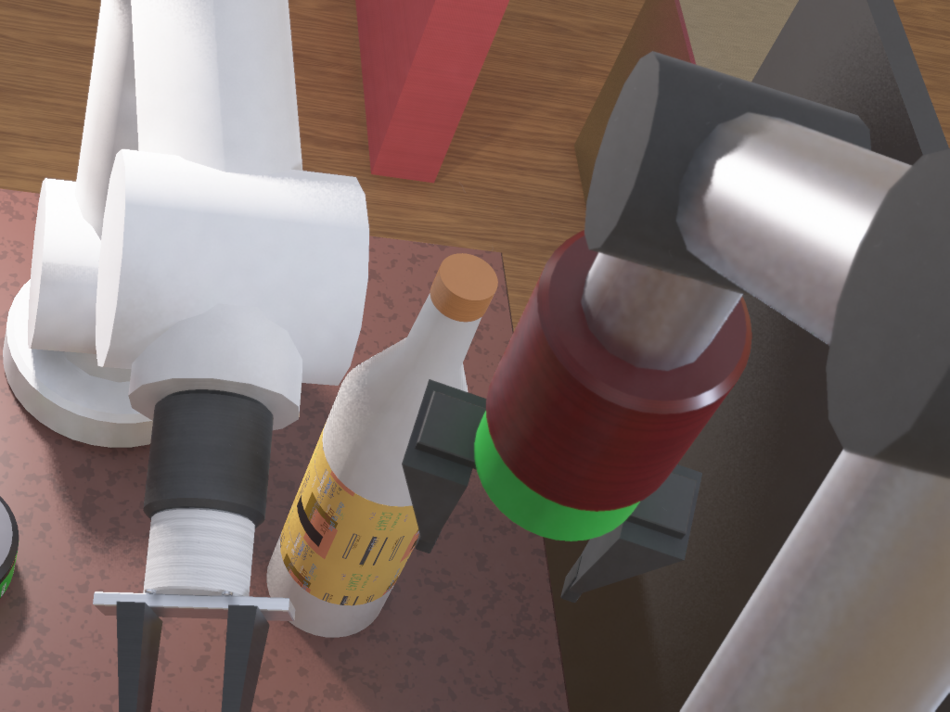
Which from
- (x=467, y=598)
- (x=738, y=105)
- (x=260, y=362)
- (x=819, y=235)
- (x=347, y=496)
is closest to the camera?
(x=819, y=235)

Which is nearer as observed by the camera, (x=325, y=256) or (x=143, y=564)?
(x=325, y=256)

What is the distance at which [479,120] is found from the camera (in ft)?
7.945

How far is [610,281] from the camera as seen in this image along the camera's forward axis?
0.508 meters

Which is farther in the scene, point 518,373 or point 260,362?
point 260,362

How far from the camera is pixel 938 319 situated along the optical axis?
28.6 cm

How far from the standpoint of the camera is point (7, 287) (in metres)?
1.112

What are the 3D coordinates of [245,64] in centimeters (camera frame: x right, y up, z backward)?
(-11.1, 14.0, -80.9)

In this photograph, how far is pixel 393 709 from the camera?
1.008 metres

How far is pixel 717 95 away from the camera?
456 mm

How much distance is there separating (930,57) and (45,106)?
4.955 feet

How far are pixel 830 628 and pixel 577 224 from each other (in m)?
2.031

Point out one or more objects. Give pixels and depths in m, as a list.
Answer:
- bottle (361, 467): 0.895 m

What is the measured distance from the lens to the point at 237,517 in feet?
2.463

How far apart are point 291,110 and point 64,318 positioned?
0.234 m

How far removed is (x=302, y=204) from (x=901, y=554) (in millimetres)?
502

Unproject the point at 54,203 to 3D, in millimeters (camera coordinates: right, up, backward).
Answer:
(-245, 89, -978)

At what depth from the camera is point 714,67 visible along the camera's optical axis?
2.076 m
